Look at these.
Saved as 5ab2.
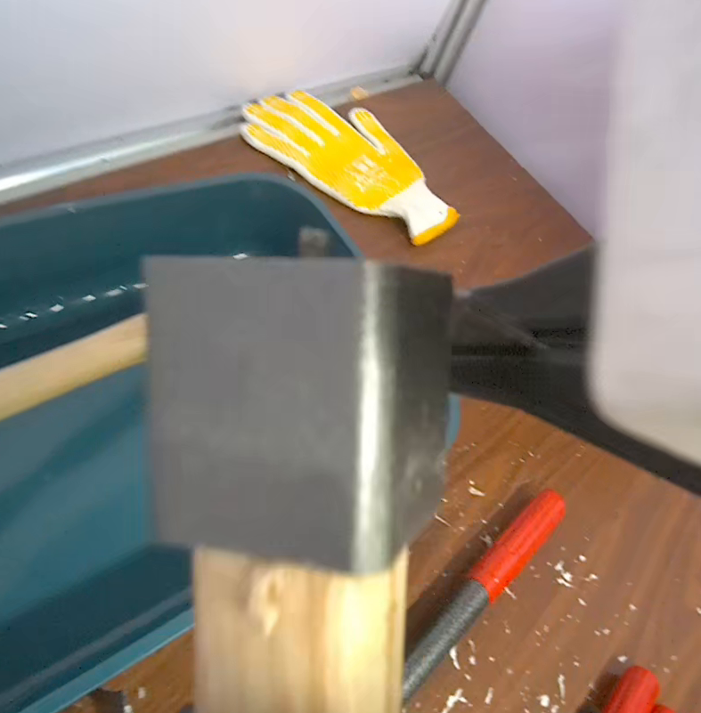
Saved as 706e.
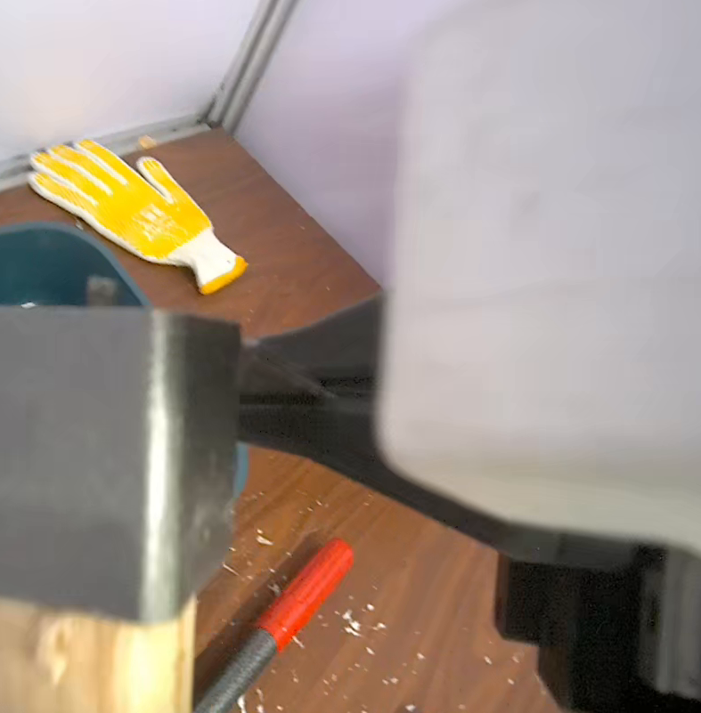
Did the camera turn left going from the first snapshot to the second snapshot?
no
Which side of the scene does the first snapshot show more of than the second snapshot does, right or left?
left
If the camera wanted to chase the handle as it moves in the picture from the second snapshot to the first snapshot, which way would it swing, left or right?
right
